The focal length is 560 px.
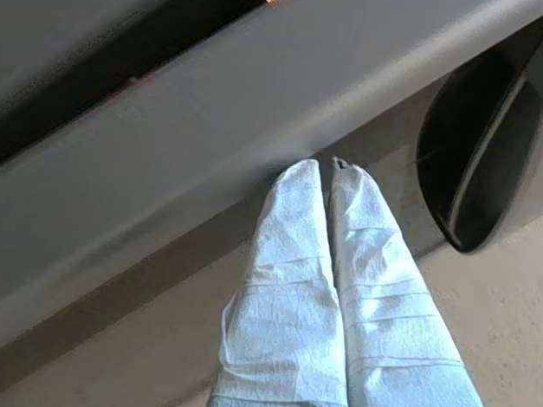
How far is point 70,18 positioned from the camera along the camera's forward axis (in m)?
0.107

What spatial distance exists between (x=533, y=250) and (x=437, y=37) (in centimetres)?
31.6

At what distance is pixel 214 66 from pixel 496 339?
32.4cm

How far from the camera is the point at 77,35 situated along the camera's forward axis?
106mm

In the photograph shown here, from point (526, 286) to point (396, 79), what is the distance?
1.031 feet

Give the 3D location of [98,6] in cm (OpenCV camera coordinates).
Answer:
(-3.3, -3.8, 10.7)

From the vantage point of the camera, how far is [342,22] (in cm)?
10.4

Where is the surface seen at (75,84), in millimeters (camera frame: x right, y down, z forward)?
(-37, -23, 106)

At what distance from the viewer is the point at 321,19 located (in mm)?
104

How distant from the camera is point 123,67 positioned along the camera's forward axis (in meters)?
0.107

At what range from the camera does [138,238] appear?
3.95 inches

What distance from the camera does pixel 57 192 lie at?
0.330 feet

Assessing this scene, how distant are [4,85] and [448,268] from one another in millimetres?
329

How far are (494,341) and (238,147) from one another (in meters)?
0.319

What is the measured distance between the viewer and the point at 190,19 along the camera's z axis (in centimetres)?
10.8

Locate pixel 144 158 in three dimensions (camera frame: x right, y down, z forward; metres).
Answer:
(-0.023, -0.008, 0.101)

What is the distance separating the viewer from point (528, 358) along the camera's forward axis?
1.171ft
